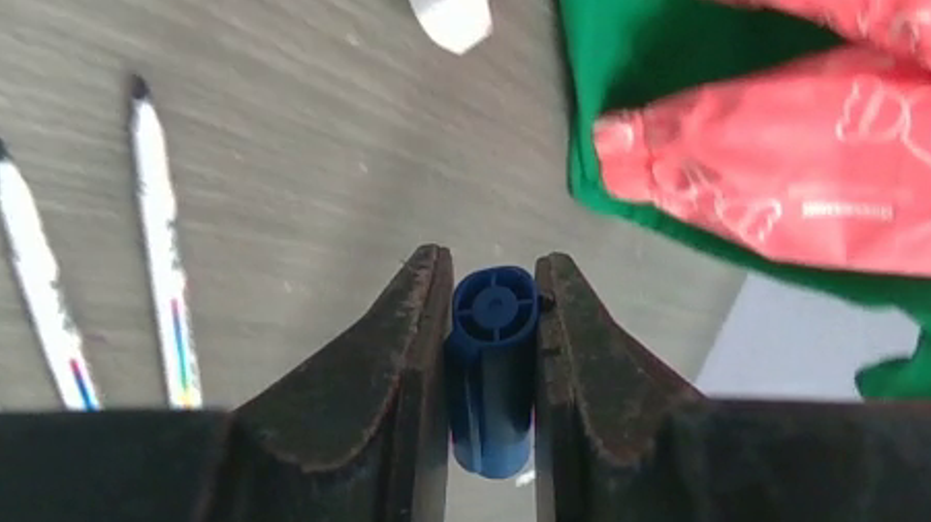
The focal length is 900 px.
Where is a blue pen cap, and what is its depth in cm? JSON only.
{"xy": [490, 366], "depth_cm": 12.2}
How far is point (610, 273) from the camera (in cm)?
57.3
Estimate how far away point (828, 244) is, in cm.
43.3
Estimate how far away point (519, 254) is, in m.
0.467
